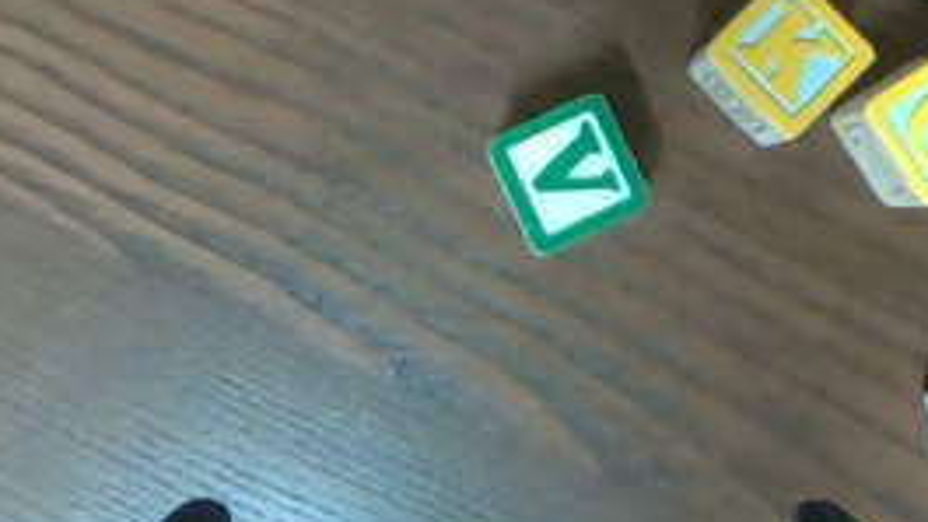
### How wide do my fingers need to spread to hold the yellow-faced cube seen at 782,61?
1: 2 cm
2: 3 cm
2

